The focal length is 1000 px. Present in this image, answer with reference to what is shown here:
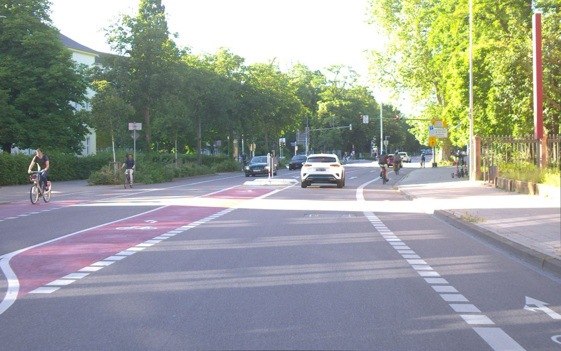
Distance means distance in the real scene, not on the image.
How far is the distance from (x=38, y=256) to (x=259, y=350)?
7.62 m

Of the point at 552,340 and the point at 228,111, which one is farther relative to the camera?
the point at 228,111

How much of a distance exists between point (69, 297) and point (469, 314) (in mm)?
4215

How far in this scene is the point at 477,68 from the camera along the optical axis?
157 ft

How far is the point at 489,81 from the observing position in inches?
1924

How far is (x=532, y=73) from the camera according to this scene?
43.5 m

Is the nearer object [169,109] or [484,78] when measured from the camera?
[484,78]

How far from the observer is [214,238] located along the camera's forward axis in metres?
18.1

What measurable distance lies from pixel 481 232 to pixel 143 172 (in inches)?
1303

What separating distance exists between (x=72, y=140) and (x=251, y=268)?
52.8 m

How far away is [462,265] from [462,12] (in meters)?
49.4

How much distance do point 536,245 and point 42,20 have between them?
184 ft

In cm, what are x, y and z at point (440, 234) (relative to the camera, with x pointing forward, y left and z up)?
(1910, -308, -119)

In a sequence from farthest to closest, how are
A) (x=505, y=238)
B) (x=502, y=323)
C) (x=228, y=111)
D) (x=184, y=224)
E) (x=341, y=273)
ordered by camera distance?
(x=228, y=111) → (x=184, y=224) → (x=505, y=238) → (x=341, y=273) → (x=502, y=323)

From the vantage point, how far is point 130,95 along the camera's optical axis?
202 feet

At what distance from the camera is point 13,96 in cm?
5985

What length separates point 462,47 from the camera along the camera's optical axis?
57.3 metres

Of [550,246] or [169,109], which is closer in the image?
[550,246]

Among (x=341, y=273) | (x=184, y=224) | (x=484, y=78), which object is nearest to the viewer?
(x=341, y=273)

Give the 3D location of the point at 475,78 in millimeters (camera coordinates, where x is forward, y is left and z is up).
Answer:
(47657, -9374, 4430)

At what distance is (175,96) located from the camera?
59.5 metres

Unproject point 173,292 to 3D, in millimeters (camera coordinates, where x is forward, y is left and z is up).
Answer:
(11035, 1157, -1316)

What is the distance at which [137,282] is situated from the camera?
467 inches
